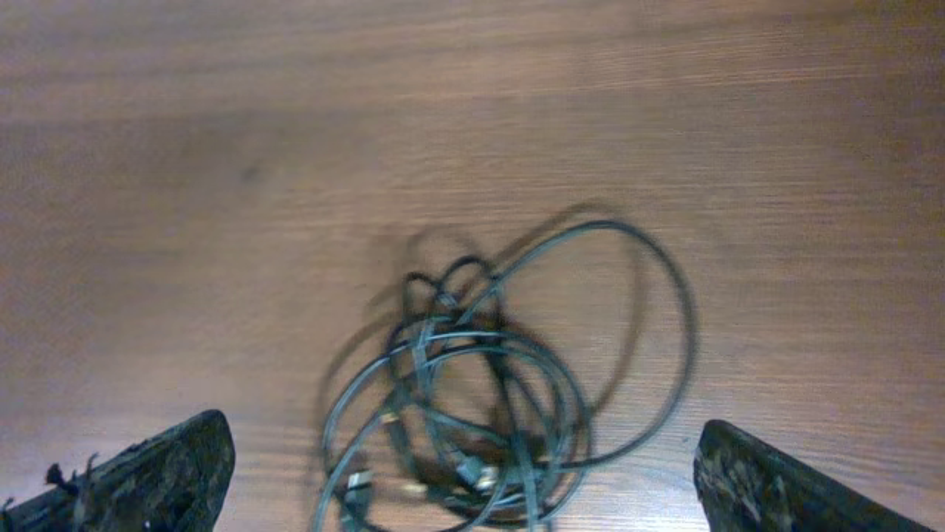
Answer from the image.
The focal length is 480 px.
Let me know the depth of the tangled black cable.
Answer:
About 30.3 cm
